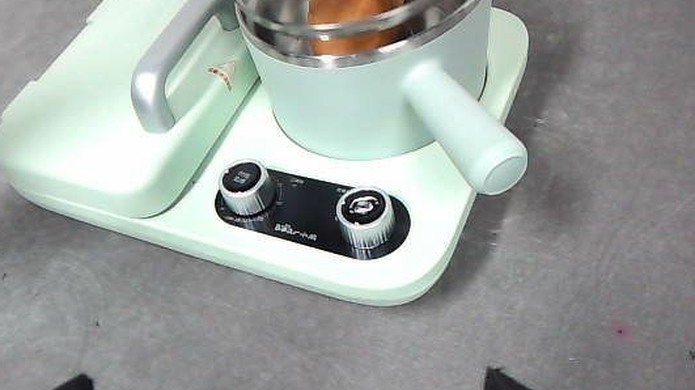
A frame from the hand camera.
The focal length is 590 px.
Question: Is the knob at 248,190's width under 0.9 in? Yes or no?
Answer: no

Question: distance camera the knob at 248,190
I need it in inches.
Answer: about 15.0 in

